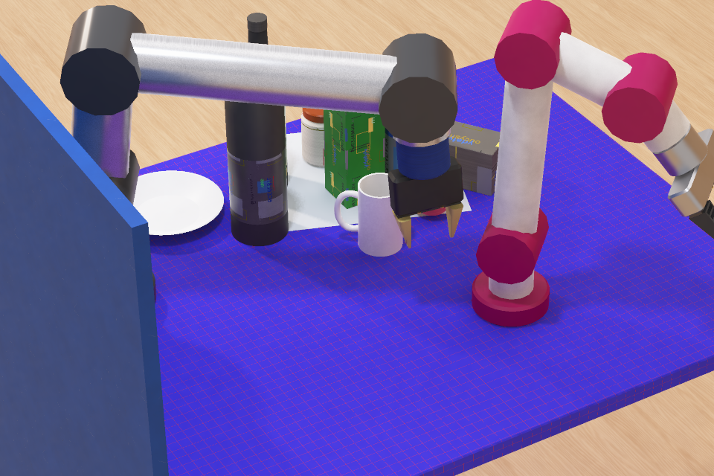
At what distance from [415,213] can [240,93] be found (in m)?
0.319

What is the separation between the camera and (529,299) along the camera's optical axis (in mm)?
3037

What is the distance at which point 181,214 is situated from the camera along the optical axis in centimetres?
327.3

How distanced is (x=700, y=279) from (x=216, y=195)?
0.755 metres

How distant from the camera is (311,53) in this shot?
2859mm

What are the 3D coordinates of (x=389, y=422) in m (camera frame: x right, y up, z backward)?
(0.044, -0.251, -2.872)

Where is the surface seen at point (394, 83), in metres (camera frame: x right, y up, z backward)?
(0.050, 0.206, -2.826)

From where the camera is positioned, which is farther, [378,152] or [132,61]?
[378,152]

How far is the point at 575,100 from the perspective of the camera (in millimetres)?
4971

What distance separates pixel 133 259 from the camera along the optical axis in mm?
2339

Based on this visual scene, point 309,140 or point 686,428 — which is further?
point 686,428

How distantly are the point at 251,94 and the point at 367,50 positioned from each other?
2.336m

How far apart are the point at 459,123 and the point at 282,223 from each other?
345mm

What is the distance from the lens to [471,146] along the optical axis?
328.9 centimetres

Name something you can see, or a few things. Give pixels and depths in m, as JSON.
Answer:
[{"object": "mug", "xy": [372, 216], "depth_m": 3.145}, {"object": "plate", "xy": [177, 201], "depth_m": 3.303}]

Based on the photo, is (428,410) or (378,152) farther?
(378,152)

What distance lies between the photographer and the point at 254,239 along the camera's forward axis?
3.203m

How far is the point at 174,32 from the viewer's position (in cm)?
525.1
